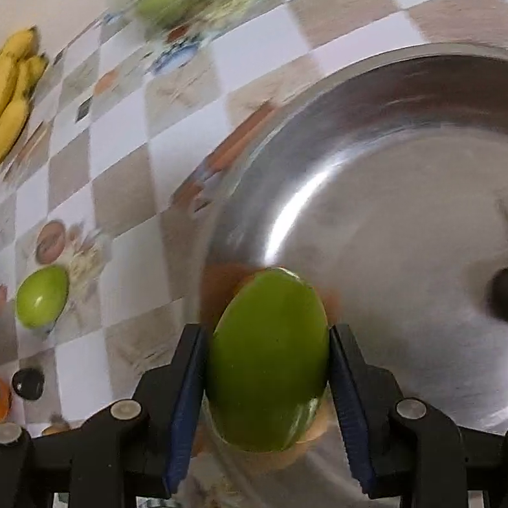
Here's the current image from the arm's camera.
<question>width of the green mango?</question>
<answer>3.3 cm.</answer>
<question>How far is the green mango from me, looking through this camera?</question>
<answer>10.0 cm.</answer>
